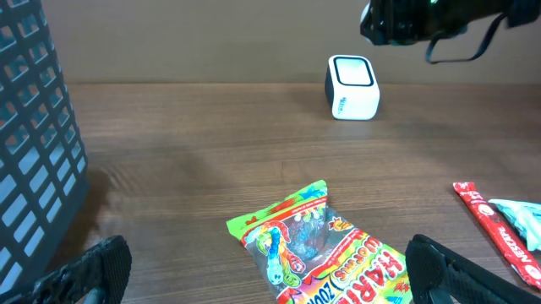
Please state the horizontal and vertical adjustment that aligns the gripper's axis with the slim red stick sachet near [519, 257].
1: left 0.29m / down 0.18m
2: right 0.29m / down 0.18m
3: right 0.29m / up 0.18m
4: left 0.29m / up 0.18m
2

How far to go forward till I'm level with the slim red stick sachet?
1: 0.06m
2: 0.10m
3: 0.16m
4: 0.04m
3

